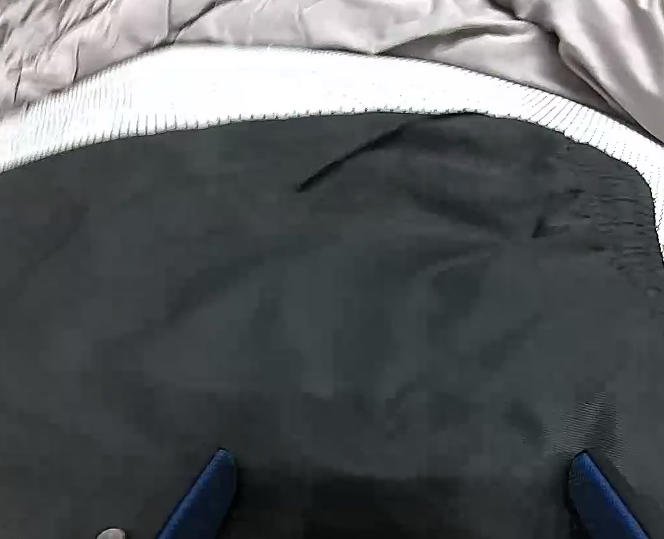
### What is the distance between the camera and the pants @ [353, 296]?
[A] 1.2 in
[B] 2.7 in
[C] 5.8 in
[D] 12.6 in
[C]

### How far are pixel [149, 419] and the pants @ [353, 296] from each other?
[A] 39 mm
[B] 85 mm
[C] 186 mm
[B]

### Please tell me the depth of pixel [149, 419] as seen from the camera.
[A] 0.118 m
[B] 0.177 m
[A]

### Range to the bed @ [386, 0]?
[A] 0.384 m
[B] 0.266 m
[A]

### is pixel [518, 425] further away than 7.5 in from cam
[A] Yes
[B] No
[B]

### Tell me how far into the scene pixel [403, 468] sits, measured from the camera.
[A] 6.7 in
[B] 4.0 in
[B]

